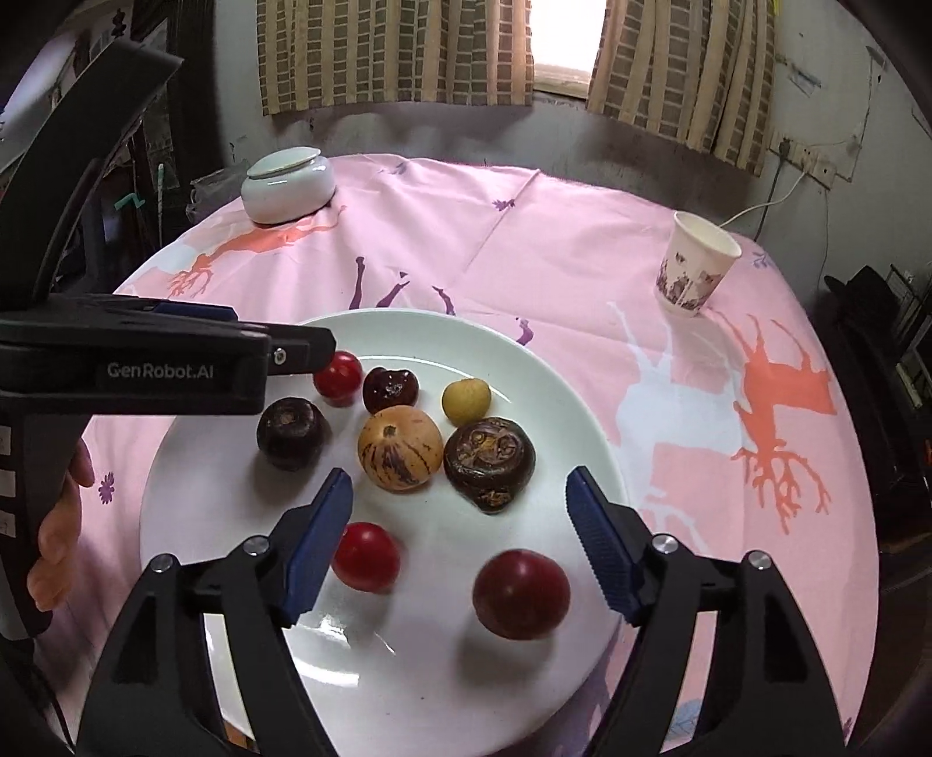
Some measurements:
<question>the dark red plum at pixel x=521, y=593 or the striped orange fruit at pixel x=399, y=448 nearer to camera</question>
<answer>The dark red plum</answer>
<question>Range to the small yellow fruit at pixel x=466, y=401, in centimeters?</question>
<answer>19.1 cm</answer>
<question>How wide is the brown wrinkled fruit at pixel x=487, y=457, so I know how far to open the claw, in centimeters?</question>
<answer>4.3 cm</answer>
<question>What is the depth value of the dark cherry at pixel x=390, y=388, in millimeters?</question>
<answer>194 mm</answer>
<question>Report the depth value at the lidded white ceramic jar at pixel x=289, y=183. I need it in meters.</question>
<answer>0.369 m</answer>
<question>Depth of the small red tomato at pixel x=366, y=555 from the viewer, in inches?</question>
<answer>5.1 in</answer>
